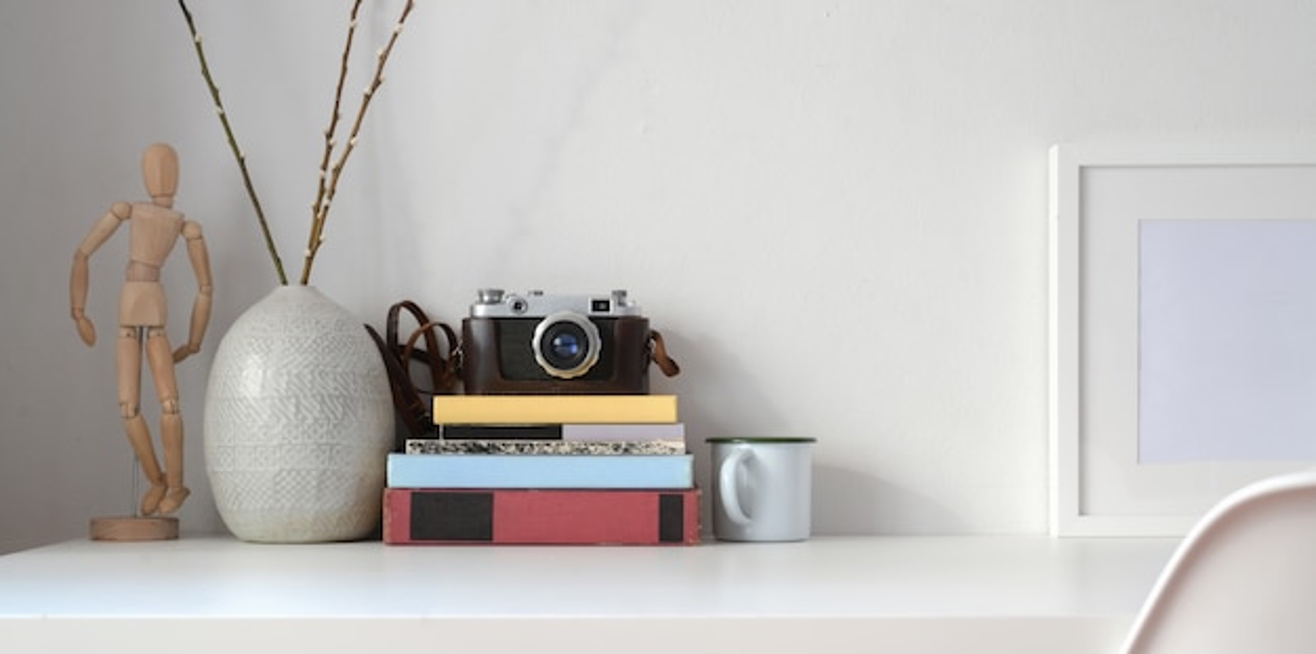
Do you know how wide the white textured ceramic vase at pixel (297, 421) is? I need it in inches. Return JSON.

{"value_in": 5.6}

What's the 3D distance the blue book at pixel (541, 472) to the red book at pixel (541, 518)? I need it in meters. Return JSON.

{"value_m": 0.035}

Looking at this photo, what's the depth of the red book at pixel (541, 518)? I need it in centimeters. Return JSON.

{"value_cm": 199.4}

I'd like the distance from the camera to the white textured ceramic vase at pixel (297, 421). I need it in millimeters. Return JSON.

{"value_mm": 2008}

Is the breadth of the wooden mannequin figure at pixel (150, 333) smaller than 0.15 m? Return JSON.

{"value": true}

